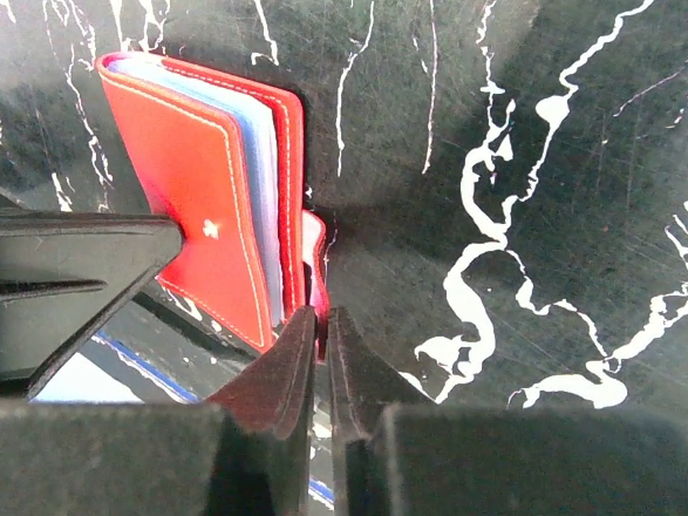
- Compute the distance along the gripper's forward axis from the finger tips to the small red folding card holder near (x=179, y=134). In cm, please. Answer in a sentence.
- I'd say 5.0 centimetres.
- For alignment with the small red folding card holder, what lateral step should the arm take? In cm, please. Tell me briefly.
- 4.4 centimetres left, more or less.
